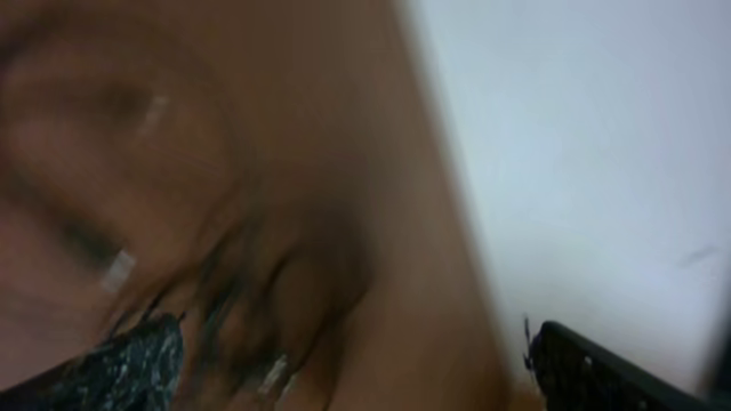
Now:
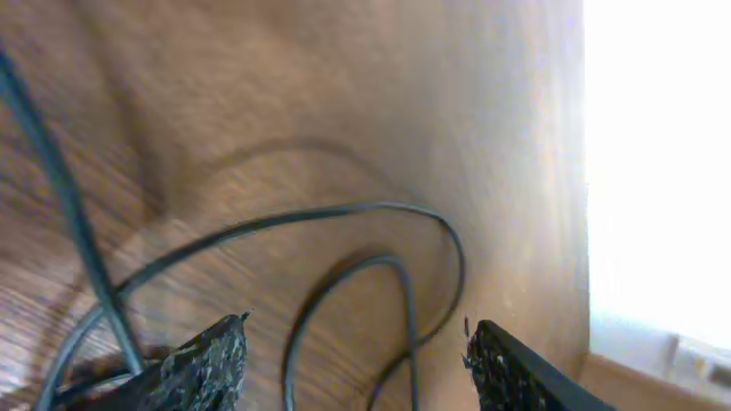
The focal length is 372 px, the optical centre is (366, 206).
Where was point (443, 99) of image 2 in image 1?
[341, 174]
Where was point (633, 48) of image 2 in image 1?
[471, 140]
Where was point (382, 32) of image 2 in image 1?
[305, 145]
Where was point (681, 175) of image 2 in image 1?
[522, 218]
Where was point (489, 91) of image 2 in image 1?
[371, 169]
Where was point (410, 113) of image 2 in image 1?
[323, 180]
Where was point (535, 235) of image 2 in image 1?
[424, 260]
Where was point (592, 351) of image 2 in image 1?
[515, 377]
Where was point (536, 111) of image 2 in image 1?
[409, 179]
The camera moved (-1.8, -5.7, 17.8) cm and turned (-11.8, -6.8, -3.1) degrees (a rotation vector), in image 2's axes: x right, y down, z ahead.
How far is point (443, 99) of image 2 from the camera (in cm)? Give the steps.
In image 1: (341, 174)
Lens distortion: small
Without the rotation = (341, 174) rotated by (11.8, 6.8, 3.1) degrees = (389, 94)
Disparity in x = 389 − 443 = -54 px
Pixels from centre = 389 − 366 = 23 px
Depth = (focal length × move right − pixels from centre × move ahead) ÷ disparity = (372 × (-1.8) − 23 × 17.8) ÷ (-54) = (-669.6 − 409.4) ÷ (-54) = -1079 ÷ (-54) = 20.0 cm
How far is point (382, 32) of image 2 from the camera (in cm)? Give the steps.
In image 1: (305, 145)
Lens distortion: small
Without the rotation = (305, 145) rotated by (11.8, 6.8, 3.1) degrees = (353, 61)
Disparity in x = 353 − 382 = -29 px
Pixels from centre = 353 − 366 = -13 px
Depth = (focal length × move right − pixels from centre × move ahead) ÷ disparity = (372 × (-1.8) − (-13) × 17.8) ÷ (-29) = (-669.6 − (-231.4)) ÷ (-29) = -438.2 ÷ (-29) = 15.1 cm
